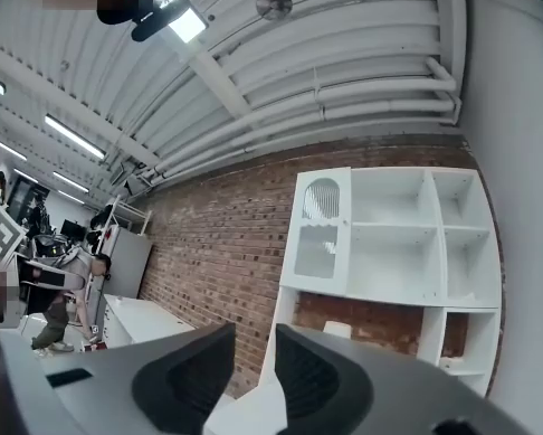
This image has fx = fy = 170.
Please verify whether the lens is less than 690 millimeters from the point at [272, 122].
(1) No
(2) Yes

1

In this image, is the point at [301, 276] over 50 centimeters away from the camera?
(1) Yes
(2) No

1

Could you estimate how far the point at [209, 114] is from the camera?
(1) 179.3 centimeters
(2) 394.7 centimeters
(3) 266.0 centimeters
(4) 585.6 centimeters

1

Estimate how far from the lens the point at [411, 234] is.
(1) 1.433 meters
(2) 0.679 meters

2

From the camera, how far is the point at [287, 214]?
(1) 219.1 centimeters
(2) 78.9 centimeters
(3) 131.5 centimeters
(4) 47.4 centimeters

3

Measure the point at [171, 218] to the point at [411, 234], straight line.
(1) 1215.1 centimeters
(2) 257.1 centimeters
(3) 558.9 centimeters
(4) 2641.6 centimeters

2

